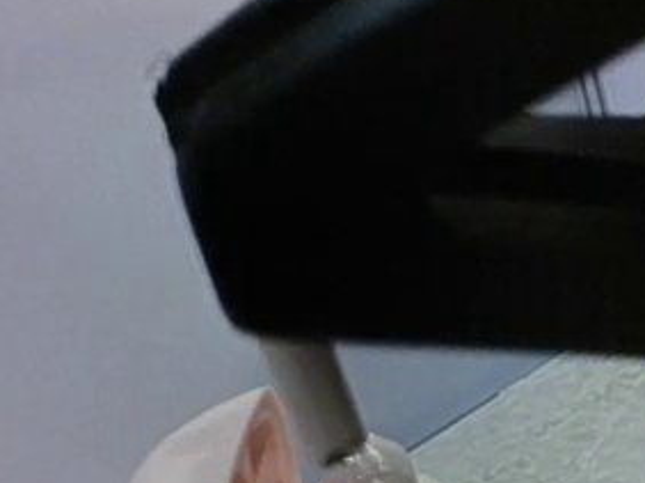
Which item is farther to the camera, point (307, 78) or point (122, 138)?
point (122, 138)

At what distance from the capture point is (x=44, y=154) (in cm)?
65.3

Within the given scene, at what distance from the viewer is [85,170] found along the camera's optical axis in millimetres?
673

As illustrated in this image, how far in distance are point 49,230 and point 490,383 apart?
1.790 ft

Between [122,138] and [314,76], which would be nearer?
[314,76]

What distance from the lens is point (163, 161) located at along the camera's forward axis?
714 millimetres

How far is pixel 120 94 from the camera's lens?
69.2 centimetres

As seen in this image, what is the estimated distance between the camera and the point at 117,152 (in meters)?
0.69

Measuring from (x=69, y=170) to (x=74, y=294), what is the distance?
10.9cm

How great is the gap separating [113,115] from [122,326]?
190mm

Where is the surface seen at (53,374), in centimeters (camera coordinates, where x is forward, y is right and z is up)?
(65.2, -23.7, -11.3)

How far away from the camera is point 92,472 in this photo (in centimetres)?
66.5

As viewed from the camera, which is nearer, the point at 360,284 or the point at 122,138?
the point at 360,284

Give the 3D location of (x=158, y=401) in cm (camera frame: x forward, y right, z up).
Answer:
(70.4, -15.3, -14.7)

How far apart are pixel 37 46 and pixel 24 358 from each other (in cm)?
27.2

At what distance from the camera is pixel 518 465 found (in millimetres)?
718

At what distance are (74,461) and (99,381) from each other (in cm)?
7.6

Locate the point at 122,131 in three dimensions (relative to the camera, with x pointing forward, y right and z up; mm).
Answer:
(694, -183, 101)

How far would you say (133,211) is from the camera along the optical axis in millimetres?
697

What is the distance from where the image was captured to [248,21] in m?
0.06
